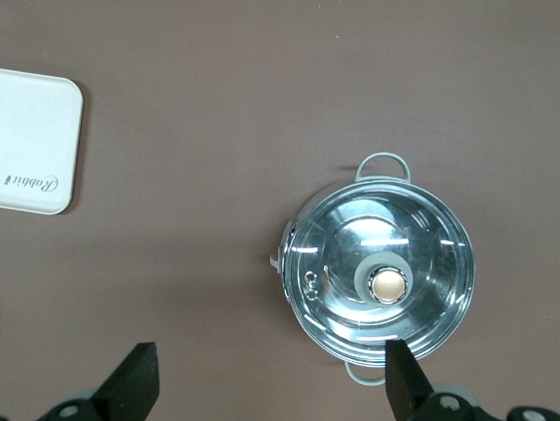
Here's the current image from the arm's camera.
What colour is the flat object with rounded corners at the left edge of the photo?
The flat object at the left edge is white.

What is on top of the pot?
A clear lid with a round knob is on top of the pot.

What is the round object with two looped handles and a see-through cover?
Pot

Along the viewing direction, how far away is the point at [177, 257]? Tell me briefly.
It's 637 mm away.

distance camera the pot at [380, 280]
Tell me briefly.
I'd estimate 438 mm.

